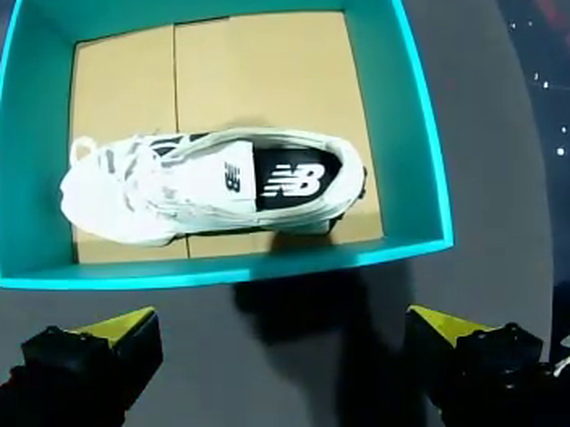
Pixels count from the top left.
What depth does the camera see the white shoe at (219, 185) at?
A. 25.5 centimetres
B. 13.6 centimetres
A.

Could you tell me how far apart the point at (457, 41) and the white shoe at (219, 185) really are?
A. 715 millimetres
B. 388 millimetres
B.

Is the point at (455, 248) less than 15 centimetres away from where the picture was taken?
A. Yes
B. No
B.

